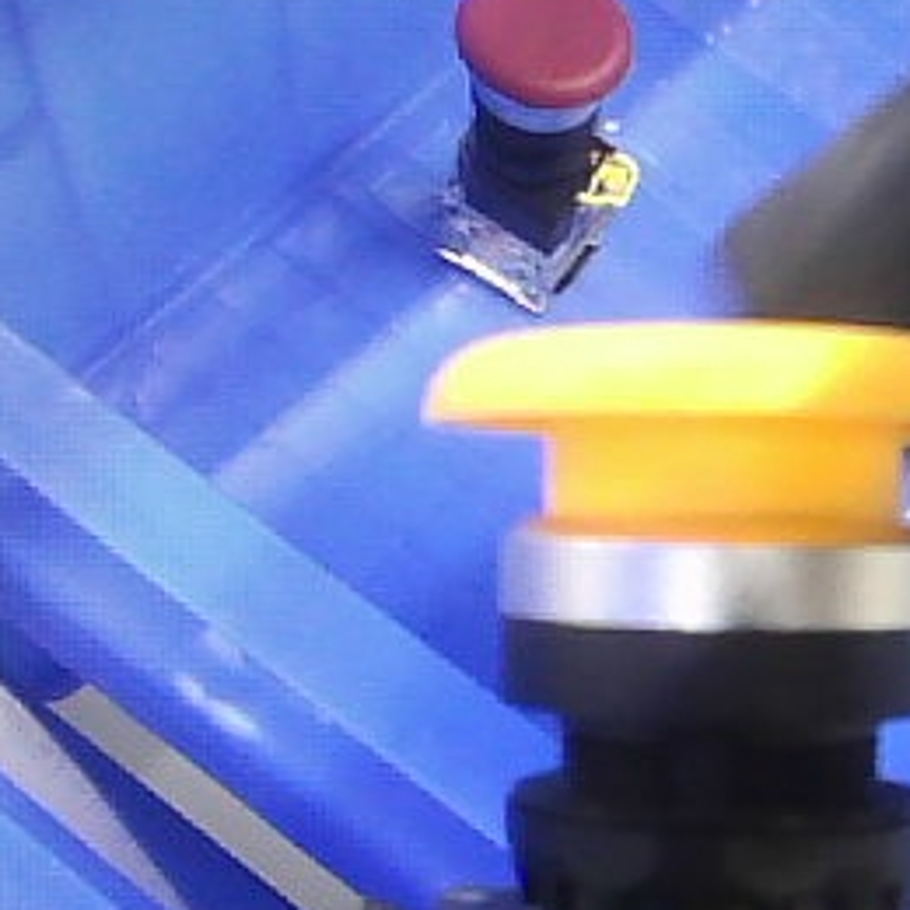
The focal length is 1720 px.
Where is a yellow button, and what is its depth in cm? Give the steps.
Location: (691, 428)
Edge pixels: (722, 540), (729, 324)
Size in the image = √((729 - 722)² + (540 - 324)²) = 216 px
True size ≈ 1.3 cm
Distance = focal length · true size / size in the image = 1720 · 1.3 / 216 = 10.4 cm
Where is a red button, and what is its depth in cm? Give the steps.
Location: (544, 33)
Edge pixels: (456, 35), (631, 35)
Size in the image = 631 - 456 = 175 px
True size ≈ 3.5 cm
Distance = focal length · true size / size in the image = 1720 · 3.5 / 175 = 34.4 cm
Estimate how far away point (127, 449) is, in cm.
23.1
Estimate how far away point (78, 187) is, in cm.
37.1
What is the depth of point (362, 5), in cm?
41.2
